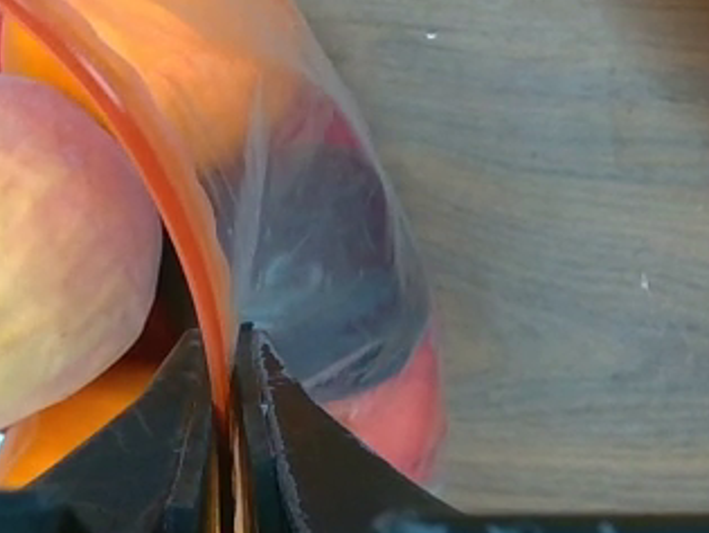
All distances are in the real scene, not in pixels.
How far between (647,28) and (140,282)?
0.737 feet

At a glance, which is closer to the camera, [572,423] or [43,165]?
[43,165]

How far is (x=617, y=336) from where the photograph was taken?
1.138 ft

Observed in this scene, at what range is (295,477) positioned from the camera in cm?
8.2

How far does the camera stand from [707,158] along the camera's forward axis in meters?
0.33

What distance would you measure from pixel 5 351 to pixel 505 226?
0.22 meters

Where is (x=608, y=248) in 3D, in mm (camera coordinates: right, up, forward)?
(92, 7, 341)

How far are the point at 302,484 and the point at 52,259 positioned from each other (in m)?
0.10

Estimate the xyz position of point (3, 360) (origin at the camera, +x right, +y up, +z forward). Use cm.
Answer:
(-6.8, -1.8, 16.5)

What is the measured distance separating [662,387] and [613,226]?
0.211 feet

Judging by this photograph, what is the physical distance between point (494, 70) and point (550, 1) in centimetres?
3.1

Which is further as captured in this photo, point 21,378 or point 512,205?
point 512,205

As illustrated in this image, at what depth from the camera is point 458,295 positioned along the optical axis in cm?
34.7

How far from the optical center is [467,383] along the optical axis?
0.35 metres

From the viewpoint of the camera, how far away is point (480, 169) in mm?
338

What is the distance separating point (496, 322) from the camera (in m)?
0.35

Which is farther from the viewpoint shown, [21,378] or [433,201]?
[433,201]

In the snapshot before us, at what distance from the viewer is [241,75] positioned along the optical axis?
0.21 meters

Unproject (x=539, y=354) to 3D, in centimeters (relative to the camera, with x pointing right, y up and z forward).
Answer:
(6.9, -3.3, 35.0)

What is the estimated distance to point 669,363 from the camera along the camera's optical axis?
0.35m

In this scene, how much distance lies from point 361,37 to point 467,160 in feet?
0.20
